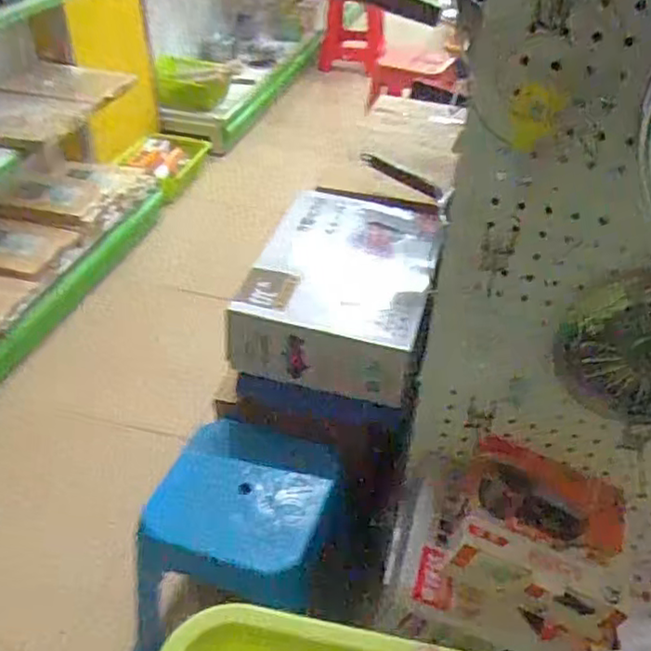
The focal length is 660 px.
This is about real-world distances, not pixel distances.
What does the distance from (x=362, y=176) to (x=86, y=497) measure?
1.048m

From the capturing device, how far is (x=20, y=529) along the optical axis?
5.085 feet

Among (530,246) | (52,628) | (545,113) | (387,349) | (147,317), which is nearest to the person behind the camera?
(545,113)

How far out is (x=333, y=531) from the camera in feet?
3.681

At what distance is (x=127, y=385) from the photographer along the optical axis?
1897 mm

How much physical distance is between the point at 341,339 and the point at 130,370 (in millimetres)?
1048

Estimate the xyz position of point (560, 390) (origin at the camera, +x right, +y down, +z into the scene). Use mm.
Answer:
(351, 97, 968)

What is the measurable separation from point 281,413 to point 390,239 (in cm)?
46.8

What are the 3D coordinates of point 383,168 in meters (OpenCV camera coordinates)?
(0.124, -0.334, 1.437)

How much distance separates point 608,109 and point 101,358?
61.23 inches

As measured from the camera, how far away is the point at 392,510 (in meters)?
1.128

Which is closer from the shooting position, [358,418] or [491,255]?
[491,255]

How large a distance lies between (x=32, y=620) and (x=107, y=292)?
0.988 metres

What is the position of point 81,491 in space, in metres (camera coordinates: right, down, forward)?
(-0.615, 0.420, 1.679)

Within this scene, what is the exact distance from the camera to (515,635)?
923mm

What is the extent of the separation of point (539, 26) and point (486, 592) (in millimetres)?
746

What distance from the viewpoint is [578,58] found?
2.306ft

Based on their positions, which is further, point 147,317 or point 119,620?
point 147,317

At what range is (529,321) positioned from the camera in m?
0.903

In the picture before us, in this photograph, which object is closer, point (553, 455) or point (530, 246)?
point (530, 246)

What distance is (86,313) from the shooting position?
195.9 cm

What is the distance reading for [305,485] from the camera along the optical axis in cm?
112.4

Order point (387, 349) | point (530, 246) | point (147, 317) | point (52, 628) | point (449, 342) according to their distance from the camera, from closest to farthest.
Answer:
point (530, 246)
point (449, 342)
point (387, 349)
point (52, 628)
point (147, 317)
